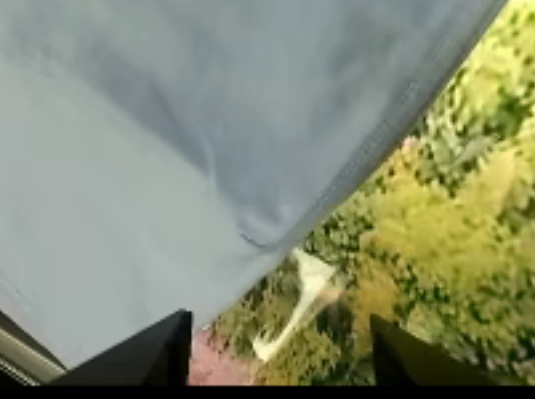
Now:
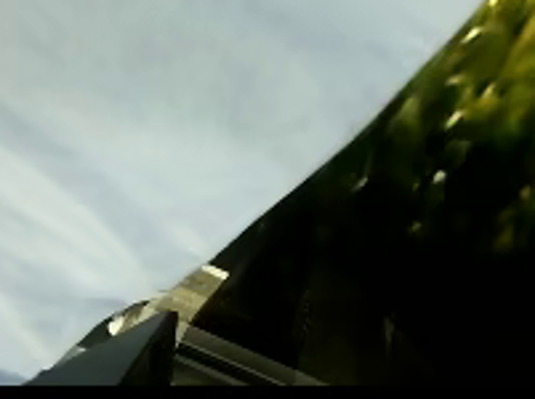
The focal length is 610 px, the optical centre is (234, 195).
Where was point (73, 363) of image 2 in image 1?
on the gripper
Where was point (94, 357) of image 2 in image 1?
on the gripper
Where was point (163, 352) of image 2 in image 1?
on the gripper
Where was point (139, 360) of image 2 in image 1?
on the gripper
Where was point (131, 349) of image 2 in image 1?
on the gripper
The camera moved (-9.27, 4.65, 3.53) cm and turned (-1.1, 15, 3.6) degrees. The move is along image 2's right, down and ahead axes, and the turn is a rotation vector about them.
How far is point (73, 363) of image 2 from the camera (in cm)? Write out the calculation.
Match in image 1: it moves with the camera, so can't triangulate
Depth by eye ≈ 12.3 cm
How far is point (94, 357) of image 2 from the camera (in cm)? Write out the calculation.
Match in image 1: it moves with the camera, so can't triangulate
Depth by eye ≈ 12.6 cm
